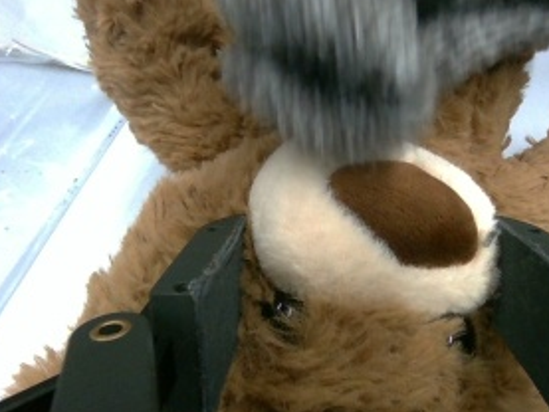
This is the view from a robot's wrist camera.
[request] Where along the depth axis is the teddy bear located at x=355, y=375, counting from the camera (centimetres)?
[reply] About 8.4 centimetres.
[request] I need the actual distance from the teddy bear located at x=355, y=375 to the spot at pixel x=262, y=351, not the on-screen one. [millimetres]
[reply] About 20 millimetres.
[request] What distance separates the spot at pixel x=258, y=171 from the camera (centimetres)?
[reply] About 11.6 centimetres.
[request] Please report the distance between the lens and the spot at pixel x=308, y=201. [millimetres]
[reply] About 95 millimetres.
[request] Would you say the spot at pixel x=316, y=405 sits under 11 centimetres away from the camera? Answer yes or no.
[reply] Yes.
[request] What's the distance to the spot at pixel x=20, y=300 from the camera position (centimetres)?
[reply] About 21.5 centimetres.
